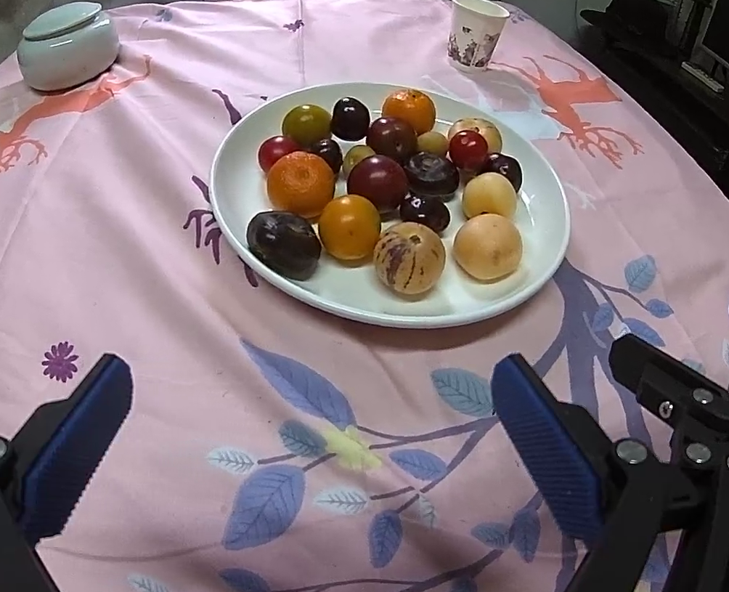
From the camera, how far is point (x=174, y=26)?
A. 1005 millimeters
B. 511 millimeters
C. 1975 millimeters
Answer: B
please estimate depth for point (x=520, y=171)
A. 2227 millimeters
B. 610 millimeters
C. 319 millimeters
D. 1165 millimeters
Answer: C
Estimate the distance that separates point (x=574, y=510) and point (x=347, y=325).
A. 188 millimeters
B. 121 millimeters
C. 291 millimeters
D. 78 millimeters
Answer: A
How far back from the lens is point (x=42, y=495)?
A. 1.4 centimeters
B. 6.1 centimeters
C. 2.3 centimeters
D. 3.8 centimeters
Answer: B
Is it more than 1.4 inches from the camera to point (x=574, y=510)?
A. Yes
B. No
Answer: A
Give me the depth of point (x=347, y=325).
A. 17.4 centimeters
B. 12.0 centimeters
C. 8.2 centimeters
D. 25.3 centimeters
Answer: D
